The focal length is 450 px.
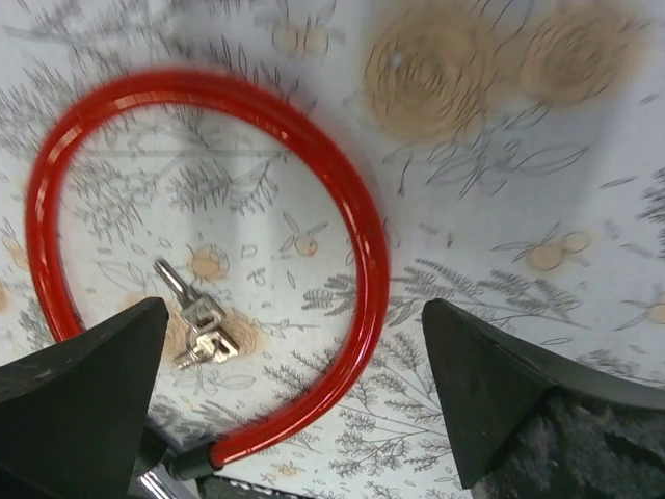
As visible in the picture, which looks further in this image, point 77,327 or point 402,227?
point 77,327

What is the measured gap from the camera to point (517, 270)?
173 mm

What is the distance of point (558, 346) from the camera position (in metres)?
0.185

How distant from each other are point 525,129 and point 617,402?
104mm

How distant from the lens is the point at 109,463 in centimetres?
10.2

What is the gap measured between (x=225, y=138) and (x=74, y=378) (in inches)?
4.26

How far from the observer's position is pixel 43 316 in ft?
0.768

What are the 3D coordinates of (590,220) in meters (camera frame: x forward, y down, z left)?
(0.160, -0.010, -0.088)

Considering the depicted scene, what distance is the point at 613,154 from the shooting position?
0.149m

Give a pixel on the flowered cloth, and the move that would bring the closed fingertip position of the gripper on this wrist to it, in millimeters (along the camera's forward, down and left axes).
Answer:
(579, 207), offset (10, -34, -96)

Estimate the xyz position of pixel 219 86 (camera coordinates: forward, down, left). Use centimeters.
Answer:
(15.6, -5.7, 4.0)

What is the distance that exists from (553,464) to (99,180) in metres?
0.188

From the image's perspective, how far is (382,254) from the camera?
6.88 inches

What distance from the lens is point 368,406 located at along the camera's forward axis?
0.720 ft

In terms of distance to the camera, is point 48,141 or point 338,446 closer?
point 48,141

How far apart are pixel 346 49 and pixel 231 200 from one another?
72 millimetres

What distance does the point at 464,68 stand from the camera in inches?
5.69
